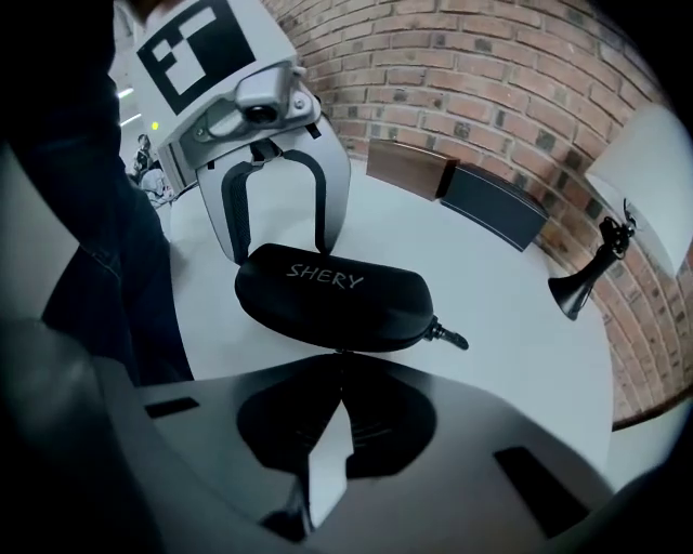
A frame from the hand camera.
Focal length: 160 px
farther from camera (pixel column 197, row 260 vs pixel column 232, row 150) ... Pixel column 197, row 260
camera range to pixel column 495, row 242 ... 9.9 in
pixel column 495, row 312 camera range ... 6.2 in
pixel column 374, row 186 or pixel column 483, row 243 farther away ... Pixel column 374, row 186
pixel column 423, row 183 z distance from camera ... 12.6 in
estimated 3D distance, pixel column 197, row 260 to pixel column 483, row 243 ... 18.8 in
